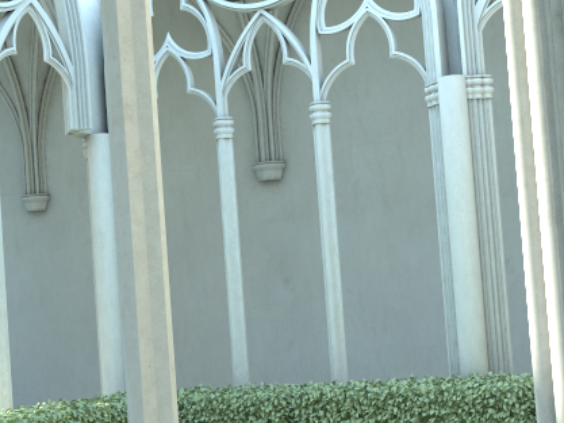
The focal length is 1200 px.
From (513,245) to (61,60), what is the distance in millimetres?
6746

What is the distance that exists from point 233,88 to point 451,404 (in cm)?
865

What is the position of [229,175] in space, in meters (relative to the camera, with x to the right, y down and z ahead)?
(-0.62, -0.43, 14.14)

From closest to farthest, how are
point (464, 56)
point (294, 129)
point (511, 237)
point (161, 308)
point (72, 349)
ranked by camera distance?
point (161, 308) → point (464, 56) → point (511, 237) → point (294, 129) → point (72, 349)

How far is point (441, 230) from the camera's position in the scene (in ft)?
42.1

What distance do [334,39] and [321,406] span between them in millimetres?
7561

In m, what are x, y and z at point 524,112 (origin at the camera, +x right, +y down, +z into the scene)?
(0.76, -0.31, 3.74)

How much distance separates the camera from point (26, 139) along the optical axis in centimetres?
2073

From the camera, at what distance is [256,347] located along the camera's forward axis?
18655mm

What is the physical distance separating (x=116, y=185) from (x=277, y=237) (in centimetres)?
1415

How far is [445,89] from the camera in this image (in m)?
12.6

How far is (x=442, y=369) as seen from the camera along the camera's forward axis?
17.2 m

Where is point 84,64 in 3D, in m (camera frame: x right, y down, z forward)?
(-2.34, -1.75, 14.41)

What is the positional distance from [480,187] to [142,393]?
868 centimetres

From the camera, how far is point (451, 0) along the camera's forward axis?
514 inches

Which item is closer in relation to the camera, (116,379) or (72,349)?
(116,379)

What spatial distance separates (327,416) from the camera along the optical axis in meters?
12.2

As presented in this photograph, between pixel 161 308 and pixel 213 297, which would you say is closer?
pixel 161 308

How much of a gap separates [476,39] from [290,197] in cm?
627

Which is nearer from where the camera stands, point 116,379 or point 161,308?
point 161,308

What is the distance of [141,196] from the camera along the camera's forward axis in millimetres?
4423

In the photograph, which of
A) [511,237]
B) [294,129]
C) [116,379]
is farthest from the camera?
[294,129]

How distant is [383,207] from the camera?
58.2 ft
